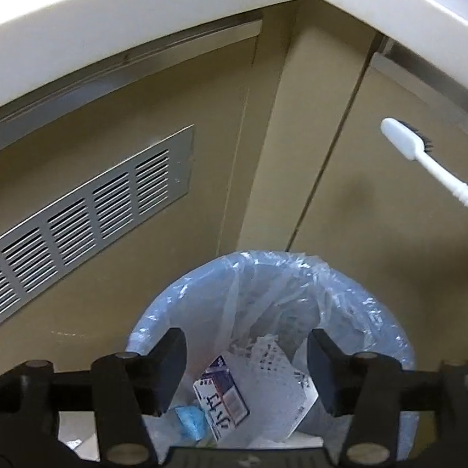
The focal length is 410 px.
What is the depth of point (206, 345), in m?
0.388
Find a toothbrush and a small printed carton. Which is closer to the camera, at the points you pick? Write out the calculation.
Toothbrush: pixel (440, 173), depth ~ 17.6 cm
Small printed carton: pixel (224, 398), depth ~ 37.3 cm
Compare the depths: 17.6 < 37.3
Closer to the camera: toothbrush
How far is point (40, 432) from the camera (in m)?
0.061
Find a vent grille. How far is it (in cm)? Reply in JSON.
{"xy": [62, 242], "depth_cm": 27.0}
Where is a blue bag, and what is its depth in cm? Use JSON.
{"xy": [369, 319], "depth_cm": 34.9}
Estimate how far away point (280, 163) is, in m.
0.415
